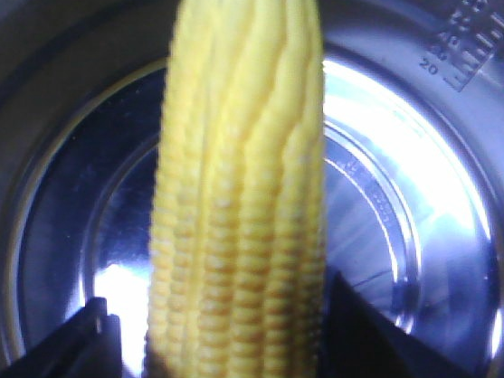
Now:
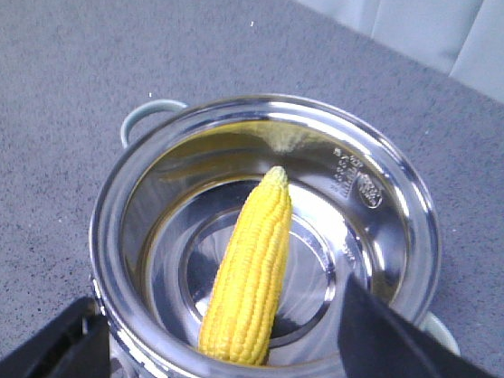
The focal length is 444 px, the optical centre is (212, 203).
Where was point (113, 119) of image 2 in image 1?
out of view
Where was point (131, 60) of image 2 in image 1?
out of view
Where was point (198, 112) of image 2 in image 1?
out of view
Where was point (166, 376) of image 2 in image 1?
out of view
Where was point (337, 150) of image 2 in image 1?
out of view
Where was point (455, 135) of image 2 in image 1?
out of view
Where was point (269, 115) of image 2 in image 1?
out of view
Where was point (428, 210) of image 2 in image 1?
out of view
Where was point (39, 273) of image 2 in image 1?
out of view
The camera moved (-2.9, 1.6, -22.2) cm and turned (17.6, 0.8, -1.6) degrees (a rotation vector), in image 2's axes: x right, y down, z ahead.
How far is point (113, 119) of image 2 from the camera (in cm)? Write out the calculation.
Match in image 1: out of view, so can't triangulate
Depth ≈ 55.4 cm
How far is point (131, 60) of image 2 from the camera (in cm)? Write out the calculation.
Match in image 1: out of view, so can't triangulate
Depth ≈ 61.4 cm
